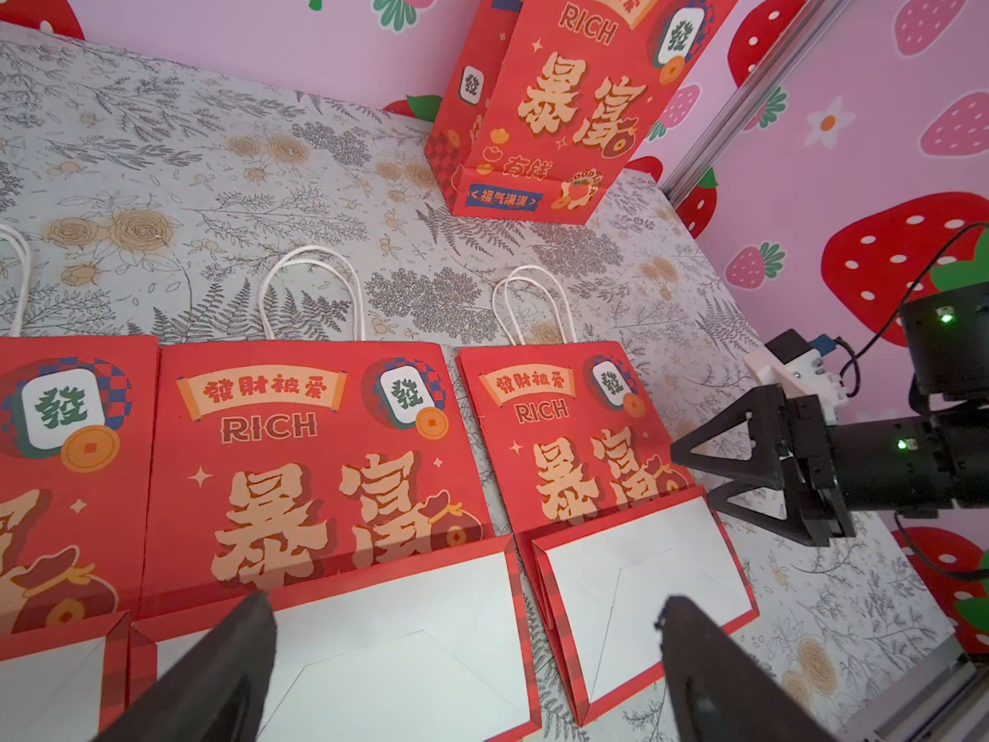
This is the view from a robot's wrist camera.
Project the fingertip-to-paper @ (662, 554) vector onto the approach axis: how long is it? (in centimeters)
19.7 cm
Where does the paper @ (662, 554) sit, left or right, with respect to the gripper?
right
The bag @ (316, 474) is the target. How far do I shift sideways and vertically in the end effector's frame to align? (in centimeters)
left 10.9 cm, down 11.1 cm
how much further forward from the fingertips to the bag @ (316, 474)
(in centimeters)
17.1 cm
